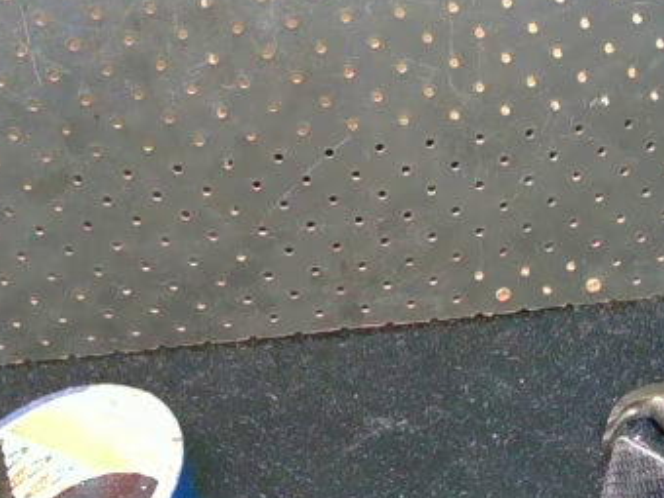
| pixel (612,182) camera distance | 13.1 inches |
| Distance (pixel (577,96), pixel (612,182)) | 2.0 inches |
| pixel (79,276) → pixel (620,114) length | 11.4 inches |
